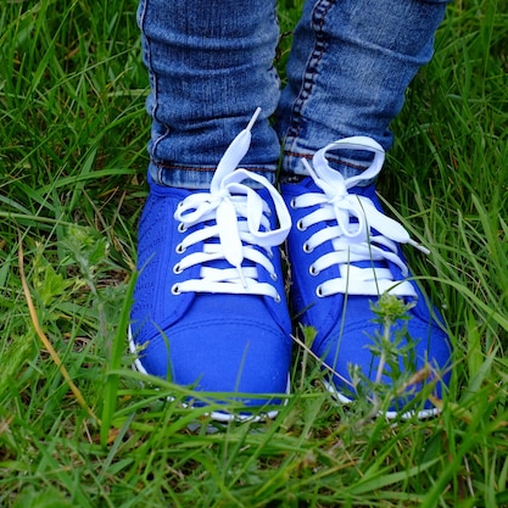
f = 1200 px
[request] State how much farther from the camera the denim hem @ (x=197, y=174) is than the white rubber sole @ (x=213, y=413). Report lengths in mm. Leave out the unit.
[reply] 110
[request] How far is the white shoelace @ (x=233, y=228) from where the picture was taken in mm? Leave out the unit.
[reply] 765
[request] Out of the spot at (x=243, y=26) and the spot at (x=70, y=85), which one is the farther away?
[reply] spot at (x=70, y=85)
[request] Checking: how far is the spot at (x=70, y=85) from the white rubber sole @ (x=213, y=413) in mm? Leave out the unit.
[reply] 310
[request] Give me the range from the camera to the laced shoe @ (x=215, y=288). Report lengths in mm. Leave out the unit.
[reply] 748
